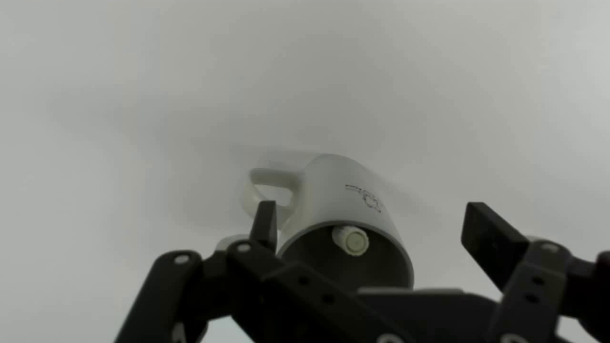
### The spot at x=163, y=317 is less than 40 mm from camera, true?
Nope.

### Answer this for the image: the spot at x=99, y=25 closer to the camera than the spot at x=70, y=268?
Yep.

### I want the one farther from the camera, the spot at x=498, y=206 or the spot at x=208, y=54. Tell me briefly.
It's the spot at x=498, y=206.

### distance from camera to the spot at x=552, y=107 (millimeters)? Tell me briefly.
Maybe 281 mm.

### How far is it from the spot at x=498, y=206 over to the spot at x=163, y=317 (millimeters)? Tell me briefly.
My estimate is 313 mm.

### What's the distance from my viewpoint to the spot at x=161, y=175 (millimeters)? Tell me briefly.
It's roughly 313 mm from the lens.

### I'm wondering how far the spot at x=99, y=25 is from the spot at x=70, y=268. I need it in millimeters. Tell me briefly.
They're about 245 mm apart.

